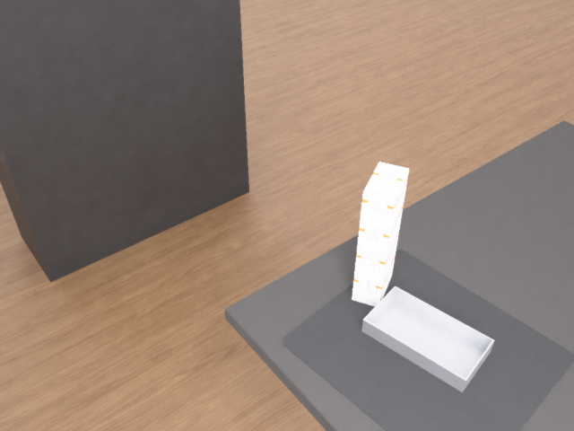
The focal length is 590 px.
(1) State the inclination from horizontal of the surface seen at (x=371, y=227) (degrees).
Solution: 90
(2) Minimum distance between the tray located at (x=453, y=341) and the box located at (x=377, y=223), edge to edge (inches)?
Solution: 0.2
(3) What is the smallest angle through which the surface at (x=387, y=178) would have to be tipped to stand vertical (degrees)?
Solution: 90
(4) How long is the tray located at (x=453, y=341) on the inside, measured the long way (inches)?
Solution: 6.4
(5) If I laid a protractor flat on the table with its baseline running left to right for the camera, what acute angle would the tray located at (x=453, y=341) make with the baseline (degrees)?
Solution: 40
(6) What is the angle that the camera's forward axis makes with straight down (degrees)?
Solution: 50
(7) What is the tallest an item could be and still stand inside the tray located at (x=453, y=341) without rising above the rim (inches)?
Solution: 1.0
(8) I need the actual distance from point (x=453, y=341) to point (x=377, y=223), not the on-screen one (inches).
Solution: 8.7
